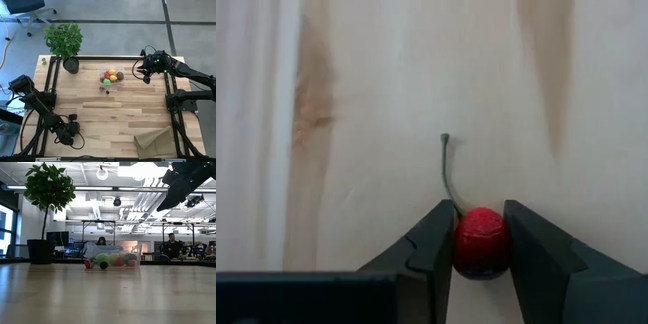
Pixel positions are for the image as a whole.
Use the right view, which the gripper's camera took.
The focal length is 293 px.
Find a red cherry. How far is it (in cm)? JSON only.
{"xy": [481, 242], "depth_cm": 9.3}
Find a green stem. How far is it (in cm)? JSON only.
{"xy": [445, 170], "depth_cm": 11.5}
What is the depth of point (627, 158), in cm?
12.1
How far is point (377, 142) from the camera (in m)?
0.12
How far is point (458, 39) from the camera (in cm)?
12.6
